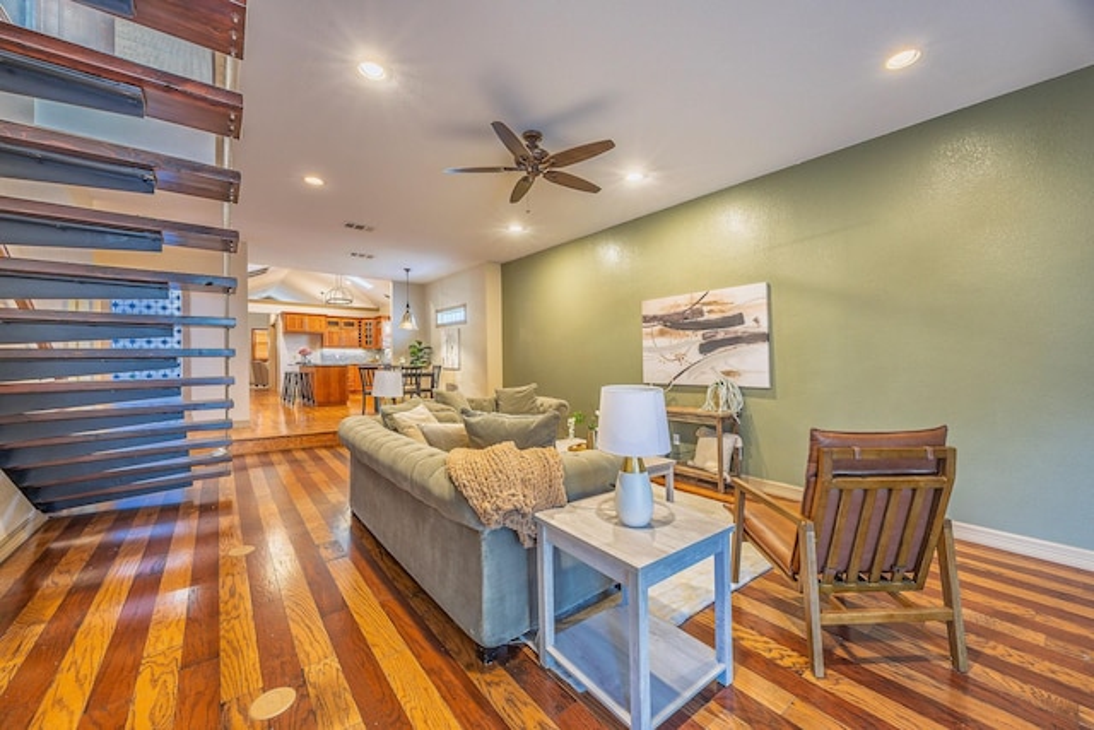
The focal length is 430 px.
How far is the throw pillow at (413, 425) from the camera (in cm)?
295.9
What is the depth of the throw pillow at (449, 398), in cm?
436.3
